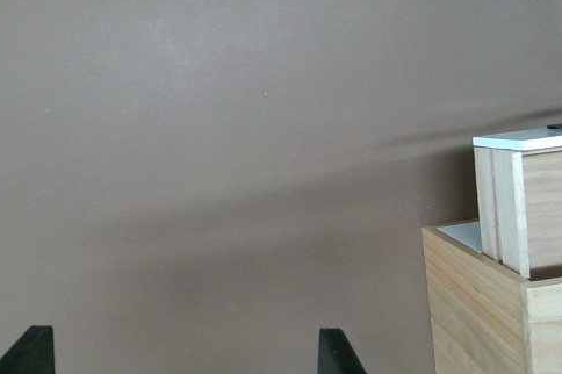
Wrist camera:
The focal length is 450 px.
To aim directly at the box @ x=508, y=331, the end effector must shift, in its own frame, down.
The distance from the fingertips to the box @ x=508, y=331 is 394mm.
